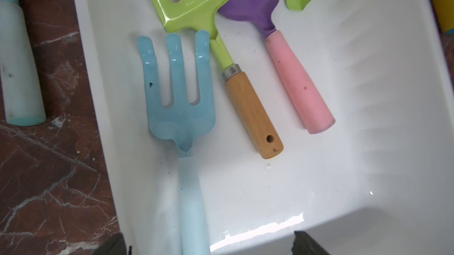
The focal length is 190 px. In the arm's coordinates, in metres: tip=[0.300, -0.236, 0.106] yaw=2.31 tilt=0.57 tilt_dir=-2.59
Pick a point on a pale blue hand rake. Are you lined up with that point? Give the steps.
Pale blue hand rake: at (180, 122)
Where the gripper would land: (199, 201)
Gap right in the picture: about -0.017 m
Gap up in the picture: about 0.069 m
Picture right, in the arm's axes = (cos(yaw), sin(yaw)) = (cos(2.31), sin(2.31)) = (-0.674, 0.739)
Picture up, in the arm's axes = (-sin(yaw), cos(yaw)) = (-0.739, -0.674)
Move = gap right * picture right + gap up * picture up = -0.017 * (-0.674, 0.739) + 0.069 * (-0.739, -0.674) = (-0.040, -0.059) m
Target = tip + move = (0.300, -0.236) + (-0.040, -0.059) = (0.260, -0.295) m
Length of the move = sqrt((-0.040)^2 + (-0.059)^2) = 0.071 m
Lined up (within 0.02 m)? 0.071 >= 0.02, so no
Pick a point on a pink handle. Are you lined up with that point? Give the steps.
Pink handle: at (315, 113)
Where the gripper would land: (199, 201)
Gap right in the picture: about 0.109 m
Gap up in the picture: about 0.075 m
Picture right, in the arm's axes = (cos(yaw), sin(yaw)) = (cos(2.31), sin(2.31)) = (-0.674, 0.739)
Picture up, in the arm's axes = (-sin(yaw), cos(yaw)) = (-0.739, -0.674)
Move = gap right * picture right + gap up * picture up = 0.109 * (-0.674, 0.739) + 0.075 * (-0.739, -0.674) = (-0.129, 0.030) m
Target = tip + move = (0.300, -0.236) + (-0.129, 0.030) = (0.171, -0.206) m
Length of the move = sqrt((-0.129)^2 + 0.030^2) = 0.132 m
Lined up (within 0.02 m)? 0.132 >= 0.02, so no
